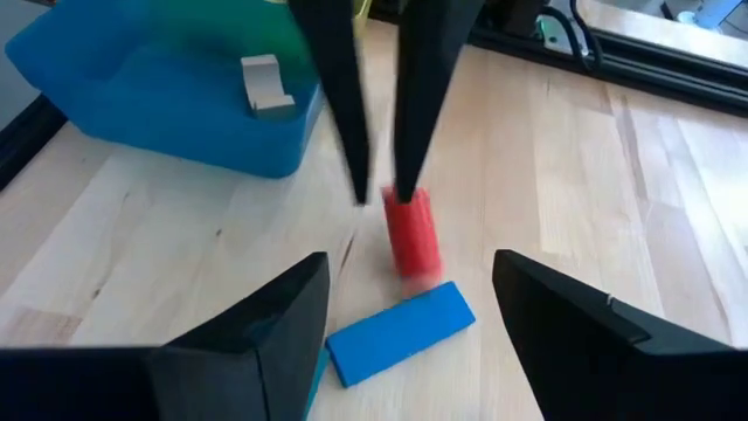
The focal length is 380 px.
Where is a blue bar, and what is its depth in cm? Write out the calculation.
Position in the image: (401, 333)
Endpoints: (333, 364), (465, 298)
Span in pixels = √((465 - 333)² + (364 - 298)²) = 148 px
Actual span ≈ 9.2 cm
Distance = focal length × actual span / span in pixels = 380 × 9.2 / 148 = 23.6 cm
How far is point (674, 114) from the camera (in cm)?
43.5
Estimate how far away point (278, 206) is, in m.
0.276
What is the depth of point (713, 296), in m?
0.299
